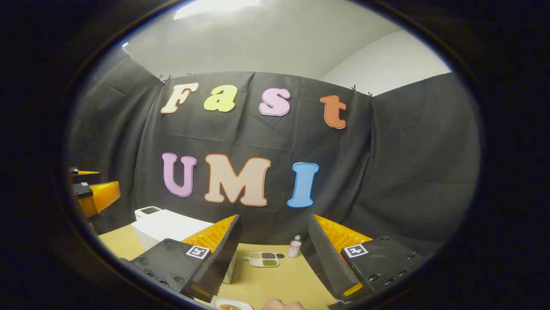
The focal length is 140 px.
<question>Need depth of the surface at (361, 151) from the camera. (Unit: cm)</question>
<answer>78.7 cm</answer>
<question>Camera-to-surface at (273, 144) range (cm)?</question>
<answer>80.2 cm</answer>
<question>How far off is the surface at (352, 164) from the surface at (258, 179) (cm)?</question>
<answer>59.8 cm</answer>
<question>What distance is the surface at (217, 80) from the camera at (cm)?</question>
<answer>79.2 cm</answer>
<question>Would you say the surface at (258, 180) sits under 200 cm away from the camera? Write 1 for yes and 0 for no.</question>
<answer>1</answer>
